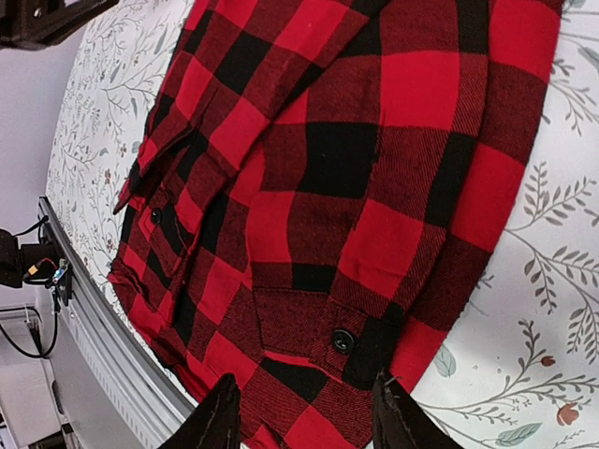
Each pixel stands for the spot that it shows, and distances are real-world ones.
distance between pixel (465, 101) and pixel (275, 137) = 3.8 inches
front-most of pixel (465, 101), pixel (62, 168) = Pixel (465, 101)
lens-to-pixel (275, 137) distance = 6.6 inches
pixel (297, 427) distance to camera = 6.3 inches
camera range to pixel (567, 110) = 3.8 inches
